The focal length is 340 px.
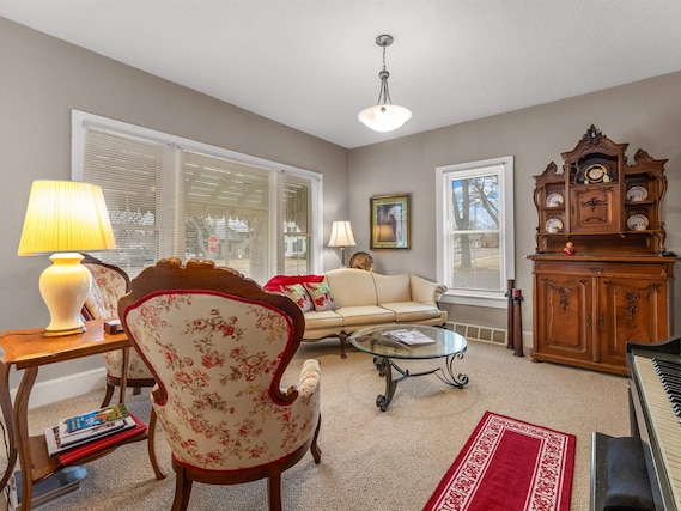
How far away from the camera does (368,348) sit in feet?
8.36

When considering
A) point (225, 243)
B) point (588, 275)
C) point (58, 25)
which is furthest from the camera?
point (225, 243)

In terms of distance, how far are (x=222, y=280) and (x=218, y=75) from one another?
2.84 m

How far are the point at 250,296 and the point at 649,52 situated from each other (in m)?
3.72

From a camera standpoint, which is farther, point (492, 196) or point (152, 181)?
point (492, 196)

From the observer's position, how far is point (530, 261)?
379 centimetres

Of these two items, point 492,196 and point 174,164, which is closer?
point 174,164

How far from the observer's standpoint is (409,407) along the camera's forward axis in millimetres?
2453

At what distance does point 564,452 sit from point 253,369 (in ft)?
5.96

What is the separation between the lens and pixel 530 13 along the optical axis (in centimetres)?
227

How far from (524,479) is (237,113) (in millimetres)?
4095

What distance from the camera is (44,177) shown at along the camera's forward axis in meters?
2.64

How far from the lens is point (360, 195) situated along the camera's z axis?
5307mm

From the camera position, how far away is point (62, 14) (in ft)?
8.00

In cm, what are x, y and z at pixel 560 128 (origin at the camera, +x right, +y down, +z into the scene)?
(240, -138, 360)

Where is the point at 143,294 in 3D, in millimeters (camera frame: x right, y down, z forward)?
(-654, 132, 1161)

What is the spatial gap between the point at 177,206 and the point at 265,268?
4.18 ft

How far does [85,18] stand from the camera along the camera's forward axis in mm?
2467

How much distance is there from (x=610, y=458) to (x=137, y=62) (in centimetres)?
405

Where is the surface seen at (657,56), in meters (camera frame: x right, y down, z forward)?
(2.69, -1.68, 2.77)

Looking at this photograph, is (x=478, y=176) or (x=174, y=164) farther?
(x=478, y=176)

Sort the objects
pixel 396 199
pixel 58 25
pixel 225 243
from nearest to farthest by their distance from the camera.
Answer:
pixel 58 25 → pixel 225 243 → pixel 396 199

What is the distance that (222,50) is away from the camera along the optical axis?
281 centimetres
